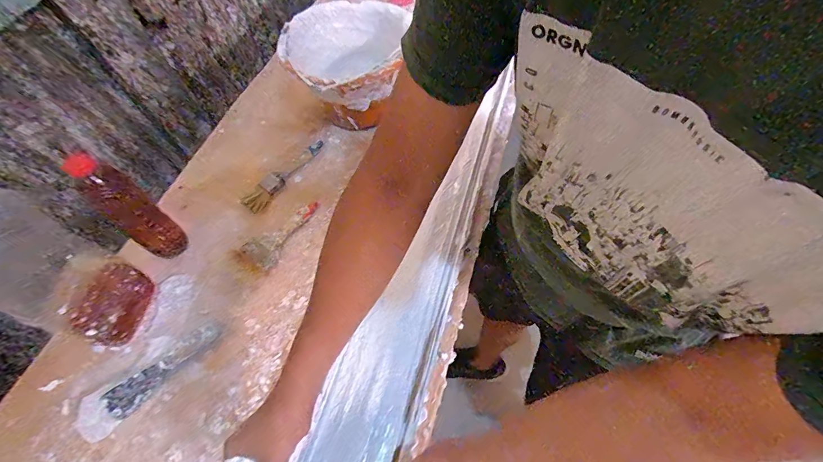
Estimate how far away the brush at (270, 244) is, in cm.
66.8
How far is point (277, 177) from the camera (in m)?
0.744
